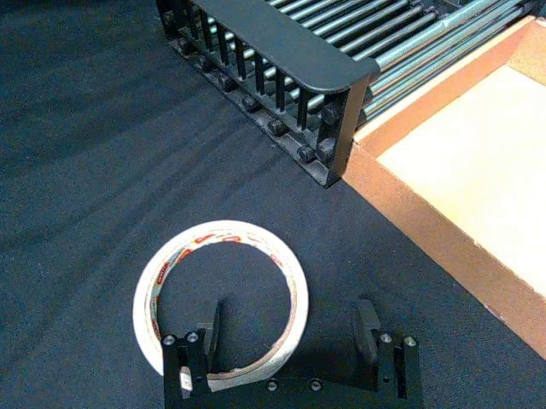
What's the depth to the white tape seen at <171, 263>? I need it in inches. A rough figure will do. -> about 8 inches
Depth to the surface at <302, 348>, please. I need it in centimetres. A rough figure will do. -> about 17 centimetres
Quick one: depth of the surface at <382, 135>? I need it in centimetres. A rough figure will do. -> about 22 centimetres
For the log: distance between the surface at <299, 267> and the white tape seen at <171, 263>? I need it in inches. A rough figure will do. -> about 3 inches
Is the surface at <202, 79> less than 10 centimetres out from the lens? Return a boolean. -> false
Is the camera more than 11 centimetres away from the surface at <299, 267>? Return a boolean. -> true
